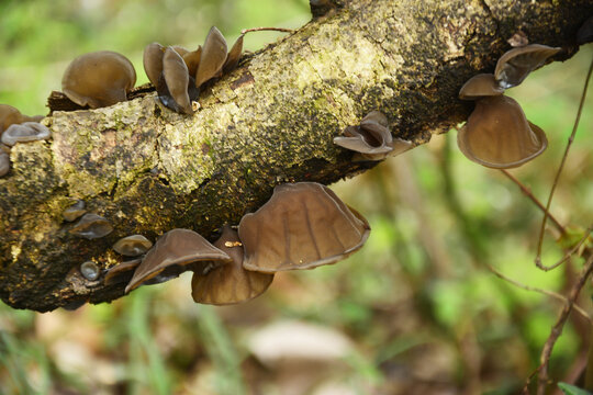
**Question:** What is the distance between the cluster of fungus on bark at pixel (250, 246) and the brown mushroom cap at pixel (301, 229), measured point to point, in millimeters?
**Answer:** about 22mm

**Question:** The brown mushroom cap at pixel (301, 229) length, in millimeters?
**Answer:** about 51mm

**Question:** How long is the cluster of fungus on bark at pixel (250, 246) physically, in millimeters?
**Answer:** about 110mm

